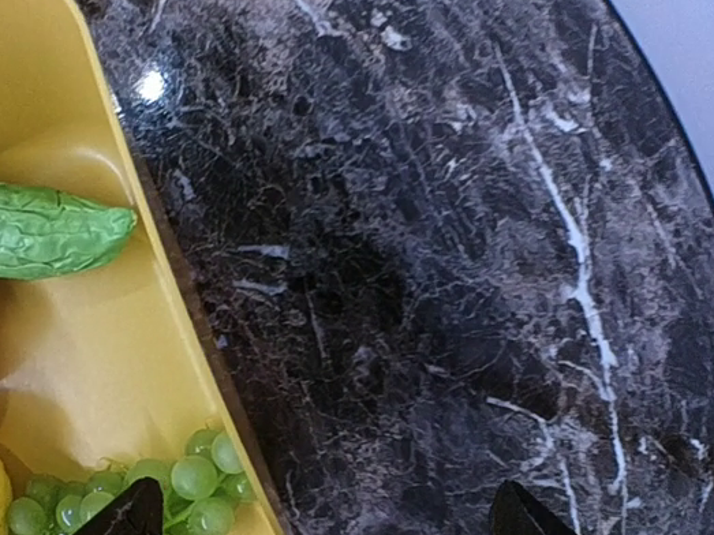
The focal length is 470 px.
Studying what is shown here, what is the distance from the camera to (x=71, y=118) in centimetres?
16.8

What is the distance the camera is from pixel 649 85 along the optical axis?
266 mm

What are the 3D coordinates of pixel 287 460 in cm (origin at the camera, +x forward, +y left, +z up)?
(20.6, 3.2, -9.1)

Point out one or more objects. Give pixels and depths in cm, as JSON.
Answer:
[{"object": "bumpy green toy cucumber", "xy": [11, 228], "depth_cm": 14.6}]

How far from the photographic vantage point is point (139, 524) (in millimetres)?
77

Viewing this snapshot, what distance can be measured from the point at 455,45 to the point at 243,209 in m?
0.145

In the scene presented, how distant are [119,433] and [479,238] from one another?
0.651 feet

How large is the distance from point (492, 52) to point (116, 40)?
7.97 inches

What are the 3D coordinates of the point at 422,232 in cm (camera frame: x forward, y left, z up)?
(22.4, -3.2, 1.7)

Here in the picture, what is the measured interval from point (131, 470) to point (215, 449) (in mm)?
47

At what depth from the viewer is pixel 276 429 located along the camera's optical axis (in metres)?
0.206

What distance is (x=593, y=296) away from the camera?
0.245 m

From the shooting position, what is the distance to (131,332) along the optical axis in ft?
0.624

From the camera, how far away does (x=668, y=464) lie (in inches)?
10.13

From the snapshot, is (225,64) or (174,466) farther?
(225,64)

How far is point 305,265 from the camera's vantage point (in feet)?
0.696

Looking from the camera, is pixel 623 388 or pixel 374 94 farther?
pixel 623 388
